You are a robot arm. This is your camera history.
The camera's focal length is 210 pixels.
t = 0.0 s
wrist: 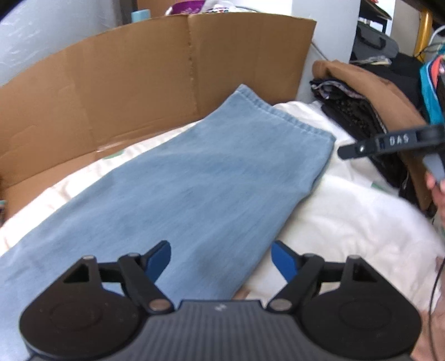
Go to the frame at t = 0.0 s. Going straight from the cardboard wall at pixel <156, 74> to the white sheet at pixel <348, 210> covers 33.4 cm.
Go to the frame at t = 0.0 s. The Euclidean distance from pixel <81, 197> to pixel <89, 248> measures 7.5 cm.
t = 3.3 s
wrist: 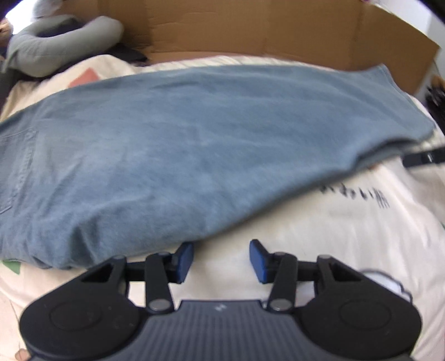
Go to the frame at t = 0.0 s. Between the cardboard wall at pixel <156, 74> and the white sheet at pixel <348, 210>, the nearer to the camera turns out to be the white sheet.
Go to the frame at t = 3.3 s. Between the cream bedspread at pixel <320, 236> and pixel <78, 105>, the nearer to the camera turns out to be the cream bedspread at pixel <320, 236>.
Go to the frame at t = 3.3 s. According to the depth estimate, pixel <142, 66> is 33.8 cm from the camera.
